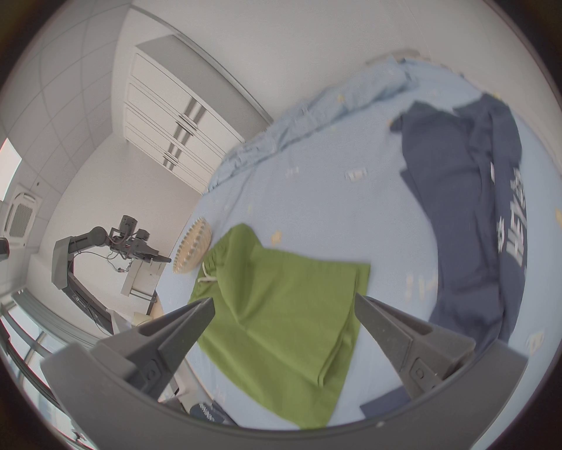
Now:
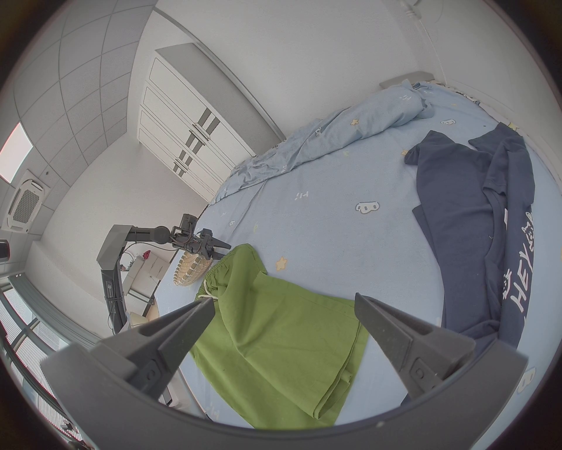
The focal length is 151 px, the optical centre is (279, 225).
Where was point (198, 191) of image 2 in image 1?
[190, 183]
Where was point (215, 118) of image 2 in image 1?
[201, 106]
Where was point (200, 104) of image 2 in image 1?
[185, 94]
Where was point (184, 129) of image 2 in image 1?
[171, 121]
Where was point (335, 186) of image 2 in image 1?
[324, 159]
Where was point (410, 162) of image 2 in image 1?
[395, 130]
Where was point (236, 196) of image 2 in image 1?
[228, 182]
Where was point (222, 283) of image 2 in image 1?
[220, 263]
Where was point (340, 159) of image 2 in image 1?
[328, 134]
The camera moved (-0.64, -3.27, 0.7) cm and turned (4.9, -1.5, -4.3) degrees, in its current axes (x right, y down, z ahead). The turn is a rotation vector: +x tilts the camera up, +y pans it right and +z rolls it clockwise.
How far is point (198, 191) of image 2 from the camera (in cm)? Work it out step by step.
In image 1: (190, 183)
Lens distortion: too large to triangulate
Estimated depth ≈ 230.8 cm
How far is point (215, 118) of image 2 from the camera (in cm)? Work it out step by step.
In image 1: (201, 106)
Lens distortion: too large to triangulate
Estimated depth ≈ 114.2 cm
